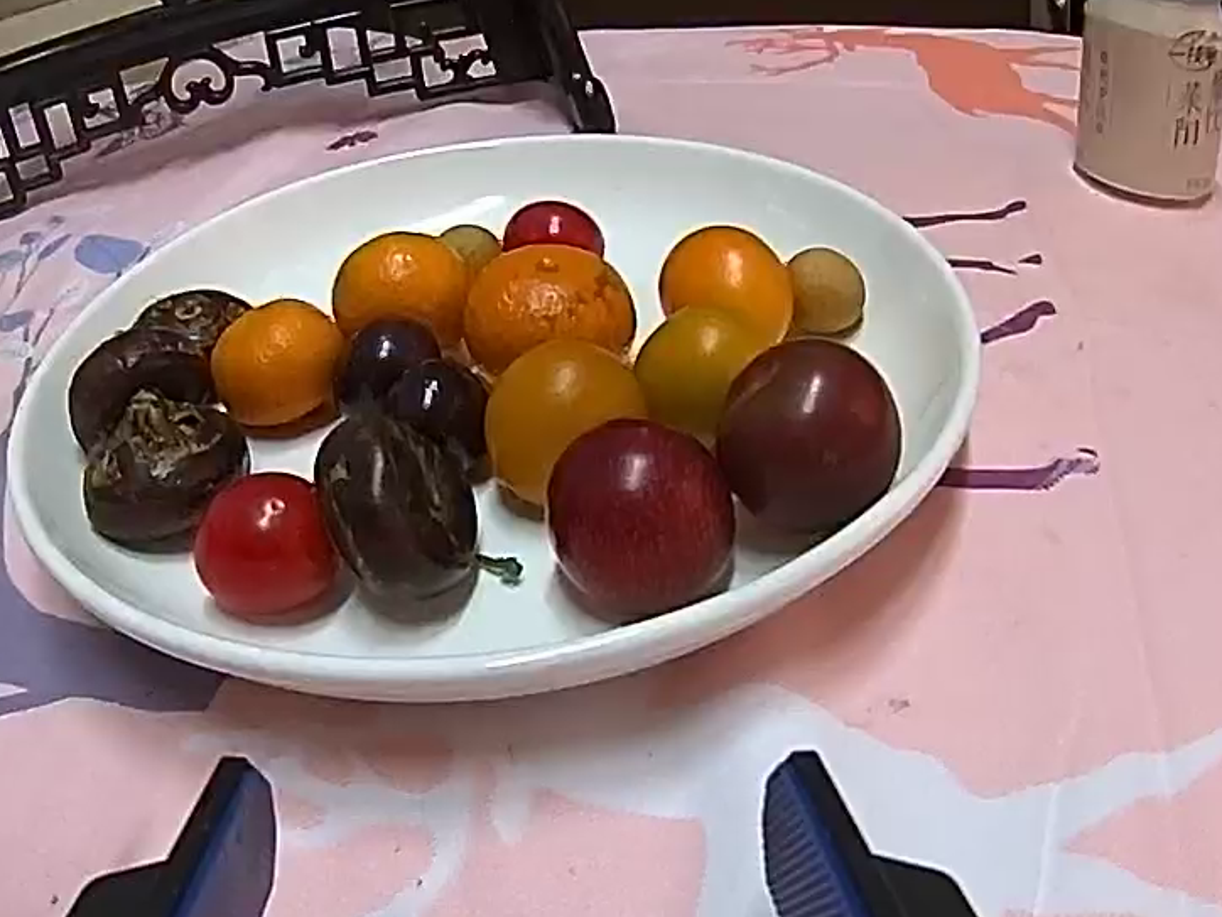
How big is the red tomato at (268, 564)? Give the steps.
True span ≈ 3.0 cm
Edges: (239, 479), (285, 615)
Span in the image = √((285 − 239)² + (615 − 479)²) = 144 px
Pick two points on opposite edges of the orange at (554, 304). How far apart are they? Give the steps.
True span ≈ 4.3 cm
Edges: (464, 318), (627, 293)
Span in the image = √((627 − 464)² + (318 − 293)²) = 165 px
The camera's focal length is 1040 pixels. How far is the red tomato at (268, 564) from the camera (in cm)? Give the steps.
Depth = focal length × true span / span in the image = 1040 × 3.0 / 144 = 21.7 cm
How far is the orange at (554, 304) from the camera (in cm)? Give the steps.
Depth = focal length × true span / span in the image = 1040 × 4.3 / 165 = 27.1 cm
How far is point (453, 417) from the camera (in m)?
0.239
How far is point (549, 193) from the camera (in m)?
0.356
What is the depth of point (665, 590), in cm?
19.9
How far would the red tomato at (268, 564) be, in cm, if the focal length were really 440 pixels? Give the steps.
Depth = focal length × true span / span in the image = 440 × 3.0 / 144 = 9.2 cm
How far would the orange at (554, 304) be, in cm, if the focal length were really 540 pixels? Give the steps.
Depth = focal length × true span / span in the image = 540 × 4.3 / 165 = 14.1 cm
